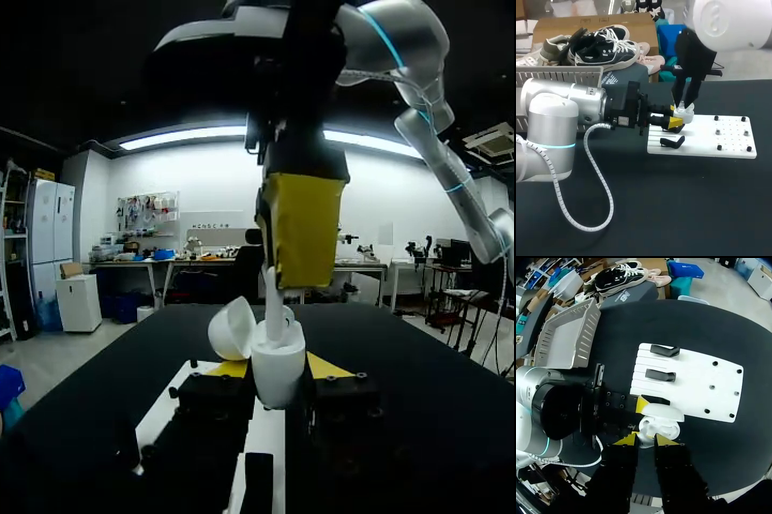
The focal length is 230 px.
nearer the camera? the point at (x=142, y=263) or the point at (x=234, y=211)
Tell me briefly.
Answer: The point at (x=142, y=263), by the look of it.
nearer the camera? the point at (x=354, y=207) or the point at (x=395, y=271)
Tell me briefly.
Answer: The point at (x=395, y=271), by the look of it.
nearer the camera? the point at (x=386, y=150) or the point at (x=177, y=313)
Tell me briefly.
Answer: The point at (x=177, y=313), by the look of it.
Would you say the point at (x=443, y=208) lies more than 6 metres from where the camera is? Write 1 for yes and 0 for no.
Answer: 0
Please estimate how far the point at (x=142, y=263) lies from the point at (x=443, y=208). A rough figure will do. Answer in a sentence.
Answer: I get 4.8 metres.
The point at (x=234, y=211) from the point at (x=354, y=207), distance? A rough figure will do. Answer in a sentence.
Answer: That's roughly 1.7 metres.
